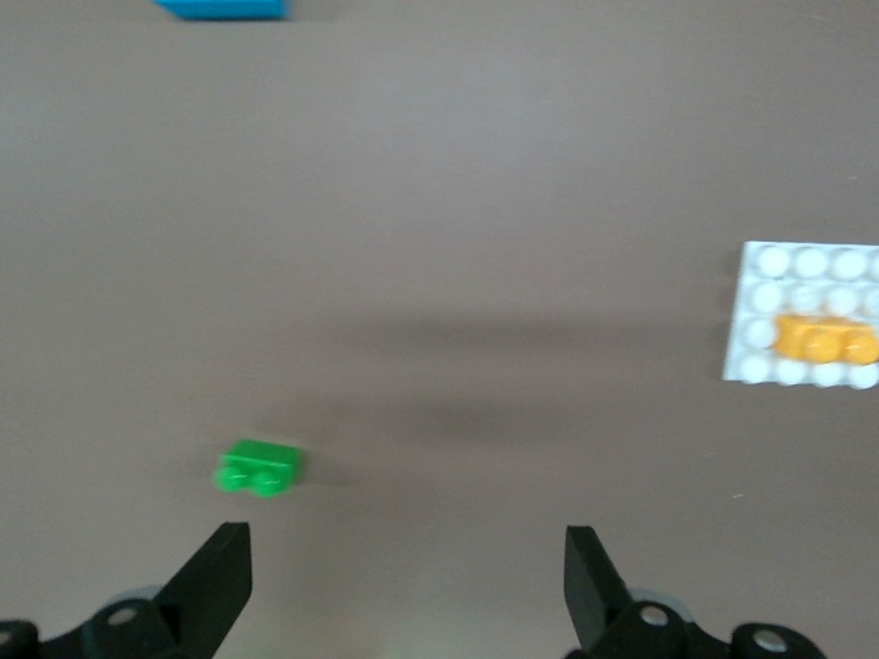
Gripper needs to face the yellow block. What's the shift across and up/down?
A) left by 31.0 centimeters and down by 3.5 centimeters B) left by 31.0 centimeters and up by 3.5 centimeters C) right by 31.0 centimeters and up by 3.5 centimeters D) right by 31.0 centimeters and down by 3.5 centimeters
C

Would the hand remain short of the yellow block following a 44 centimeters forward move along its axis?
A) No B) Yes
A

